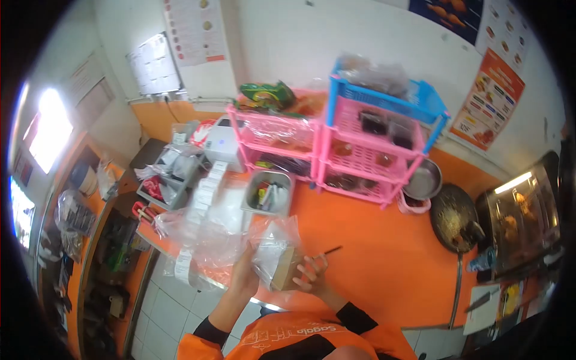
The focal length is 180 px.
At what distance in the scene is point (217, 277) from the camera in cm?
53.6

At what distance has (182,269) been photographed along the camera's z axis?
0.50 metres

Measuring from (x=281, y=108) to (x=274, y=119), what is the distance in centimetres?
7.8

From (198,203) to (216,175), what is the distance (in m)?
0.14

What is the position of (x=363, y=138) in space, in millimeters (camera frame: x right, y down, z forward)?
(211, -128, 508)

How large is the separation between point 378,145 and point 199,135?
0.76m

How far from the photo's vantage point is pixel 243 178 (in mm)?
803

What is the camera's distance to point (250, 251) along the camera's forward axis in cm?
35.4

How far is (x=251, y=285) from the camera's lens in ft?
1.01

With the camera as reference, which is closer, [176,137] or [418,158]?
[418,158]

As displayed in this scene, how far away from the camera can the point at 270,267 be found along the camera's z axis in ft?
1.19

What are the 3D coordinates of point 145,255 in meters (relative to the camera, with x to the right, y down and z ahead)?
(-1.293, 0.656, 1.136)

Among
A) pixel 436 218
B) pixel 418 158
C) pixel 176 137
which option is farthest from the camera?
pixel 176 137

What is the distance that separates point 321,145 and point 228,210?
1.369 ft

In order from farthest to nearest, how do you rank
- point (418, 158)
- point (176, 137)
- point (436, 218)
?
point (176, 137)
point (436, 218)
point (418, 158)

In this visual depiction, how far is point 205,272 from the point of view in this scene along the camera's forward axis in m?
0.53

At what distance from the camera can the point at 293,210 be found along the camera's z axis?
658mm

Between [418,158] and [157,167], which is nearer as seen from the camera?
[418,158]

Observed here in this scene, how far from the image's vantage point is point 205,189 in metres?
0.67

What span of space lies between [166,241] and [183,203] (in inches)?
7.65

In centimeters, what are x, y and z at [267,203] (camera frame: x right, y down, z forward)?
(-8.9, 8.5, 67.8)

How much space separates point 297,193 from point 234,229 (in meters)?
0.28
